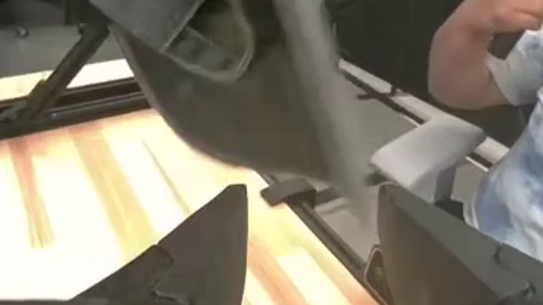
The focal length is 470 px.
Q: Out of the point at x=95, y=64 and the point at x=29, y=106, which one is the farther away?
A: point at x=95, y=64
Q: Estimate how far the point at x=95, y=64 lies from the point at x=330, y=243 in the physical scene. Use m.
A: 0.508
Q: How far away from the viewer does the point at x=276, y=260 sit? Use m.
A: 0.457
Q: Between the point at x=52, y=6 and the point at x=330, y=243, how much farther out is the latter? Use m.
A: 0.255
